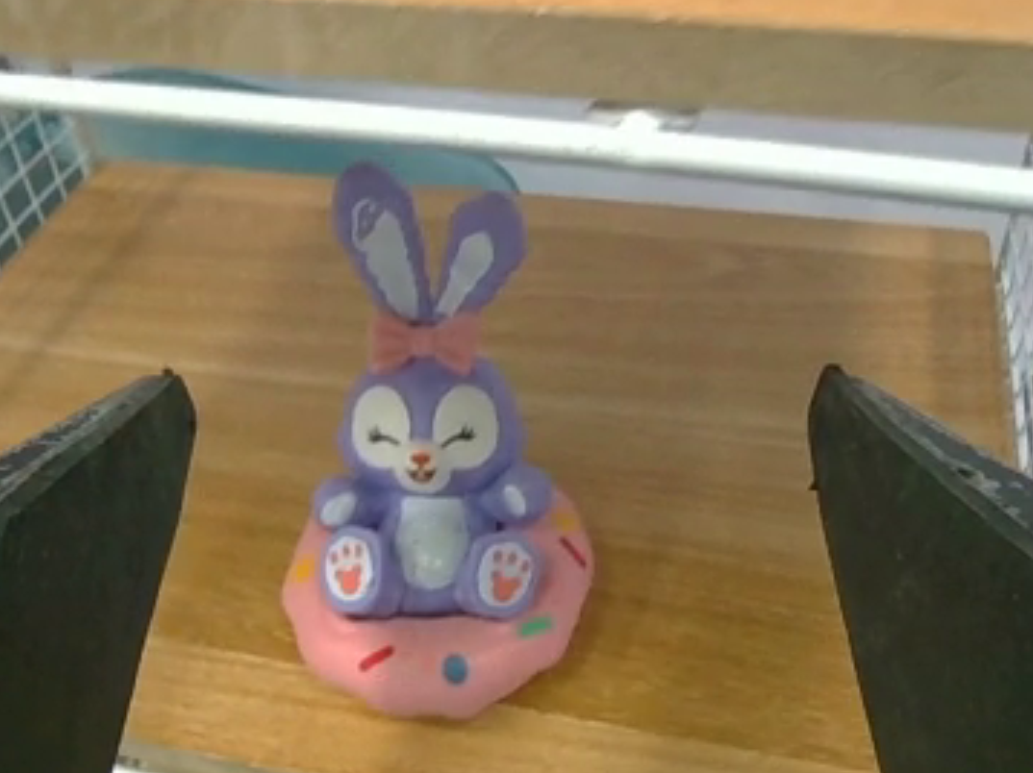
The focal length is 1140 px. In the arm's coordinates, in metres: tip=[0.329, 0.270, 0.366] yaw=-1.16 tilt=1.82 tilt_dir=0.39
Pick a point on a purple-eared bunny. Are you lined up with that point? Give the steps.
Purple-eared bunny: at (428, 511)
Going straight down, the gripper lands at: (499, 399)
Offset right in the picture ≈ -0.020 m
Offset up in the picture ≈ 0.041 m (measured in the arm's xy plane; from this camera angle, the point appears below the landing spot)
Picture right, in the arm's axes = (cos(yaw), sin(yaw)) = (cos(-1.16), sin(-1.16)) = (0.399, -0.917)
Picture up, in the arm's axes = (-sin(yaw), cos(yaw)) = (0.917, 0.399)
Move = offset right · picture right + offset up · picture up = -0.020 · (0.399, -0.917) + 0.041 · (0.917, 0.399) = (0.030, 0.035) m
Target = tip + move = (0.329, 0.270) + (0.030, 0.035) = (0.359, 0.305) m
Distance to move = √(0.030² + 0.035²) = 0.046 m
Lined up (within 0.02 m)? 0.046 ≥ 0.02, so no
